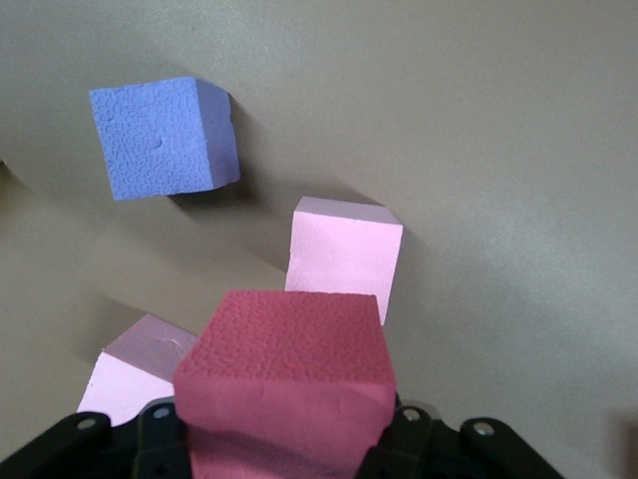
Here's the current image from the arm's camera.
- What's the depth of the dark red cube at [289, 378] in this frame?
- Roughly 10.0 centimeters from the viewpoint.
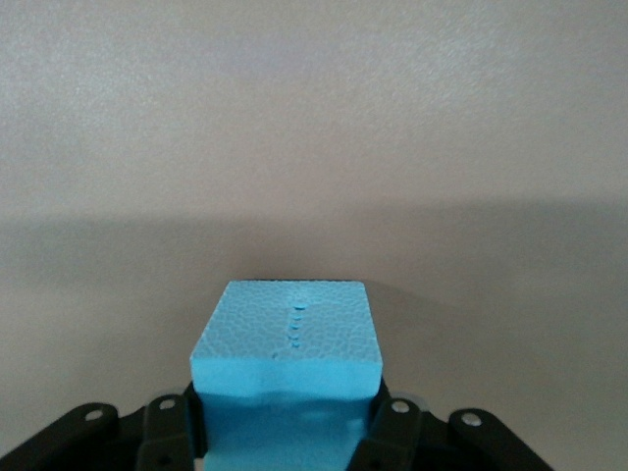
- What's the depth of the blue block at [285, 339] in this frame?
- Roughly 12.0 centimeters from the viewpoint.
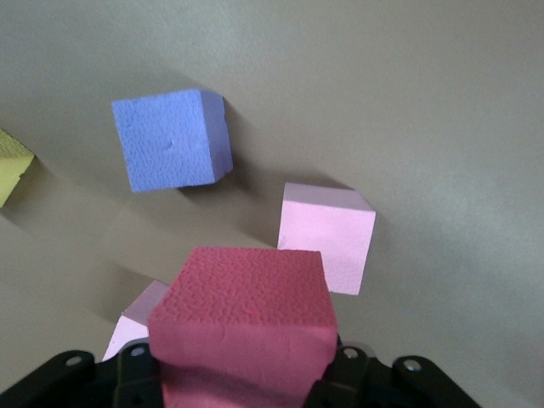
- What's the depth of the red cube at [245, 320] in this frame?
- Roughly 10.0 centimeters from the viewpoint.
